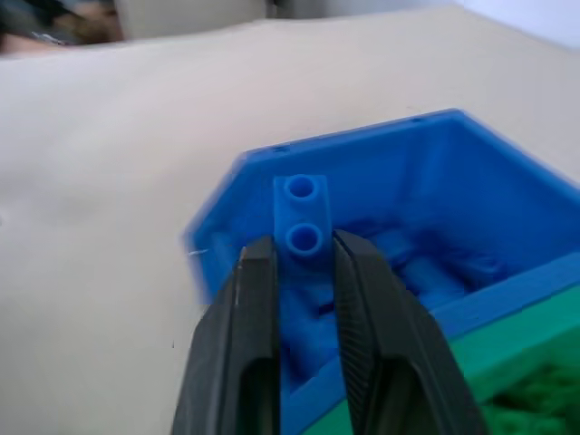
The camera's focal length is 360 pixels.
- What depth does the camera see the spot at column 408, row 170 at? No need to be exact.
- 0.21 m
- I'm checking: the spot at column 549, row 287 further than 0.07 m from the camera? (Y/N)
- Y
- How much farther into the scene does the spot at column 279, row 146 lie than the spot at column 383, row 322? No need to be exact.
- 0.11 m
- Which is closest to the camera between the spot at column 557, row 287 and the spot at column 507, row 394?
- The spot at column 557, row 287
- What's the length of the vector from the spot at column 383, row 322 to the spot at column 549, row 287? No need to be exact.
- 0.09 m
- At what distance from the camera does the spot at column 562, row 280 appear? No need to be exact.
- 0.12 m
